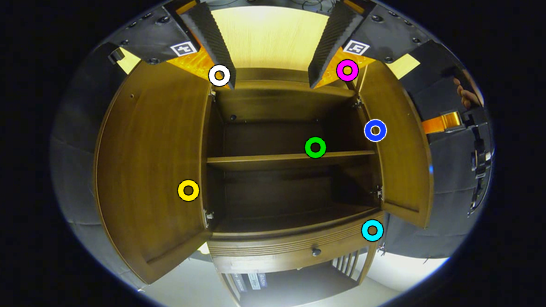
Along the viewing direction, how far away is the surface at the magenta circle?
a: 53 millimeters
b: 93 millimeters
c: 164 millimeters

b

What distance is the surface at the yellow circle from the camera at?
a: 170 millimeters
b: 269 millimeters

b

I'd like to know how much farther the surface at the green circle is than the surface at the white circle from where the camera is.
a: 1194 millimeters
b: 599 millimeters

b

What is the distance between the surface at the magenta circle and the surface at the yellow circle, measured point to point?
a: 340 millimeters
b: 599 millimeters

a

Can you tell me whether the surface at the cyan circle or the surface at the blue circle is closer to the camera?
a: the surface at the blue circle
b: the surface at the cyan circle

b

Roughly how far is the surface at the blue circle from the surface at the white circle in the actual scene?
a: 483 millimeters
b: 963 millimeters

a

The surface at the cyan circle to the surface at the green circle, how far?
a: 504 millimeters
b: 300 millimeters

a

